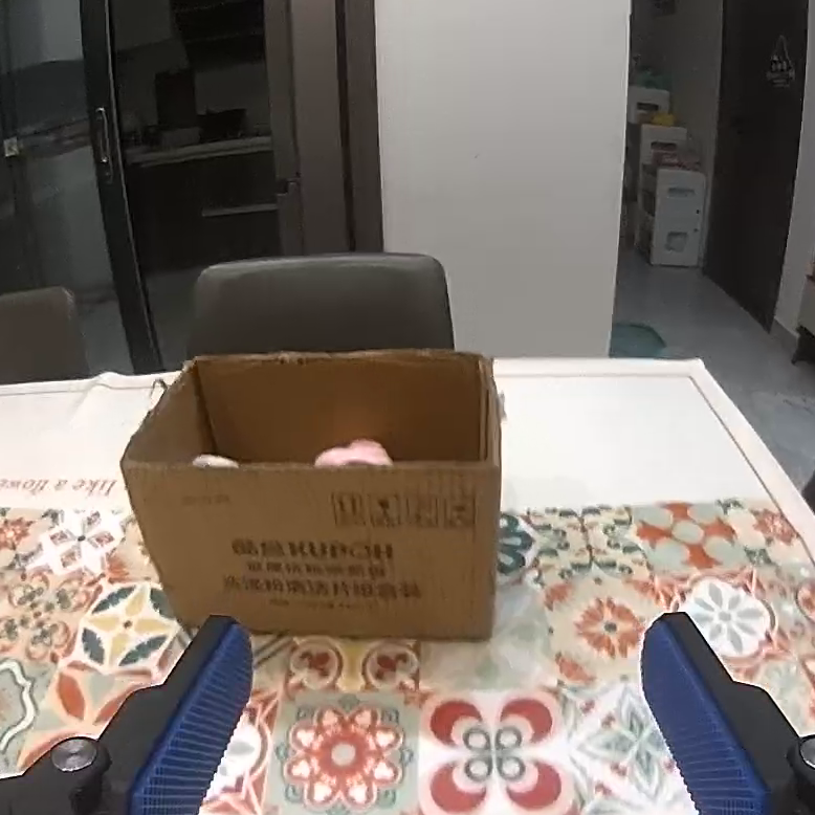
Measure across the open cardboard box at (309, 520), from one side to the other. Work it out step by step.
Actual size: about 20.8 cm
Opposite edges: (307, 635), (314, 352)
Size in the image = sqrt((314 - 307)^2 + (635 - 352)^2) = 283 px
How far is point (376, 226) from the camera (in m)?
1.526
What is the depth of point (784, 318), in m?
2.634
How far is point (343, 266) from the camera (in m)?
0.853
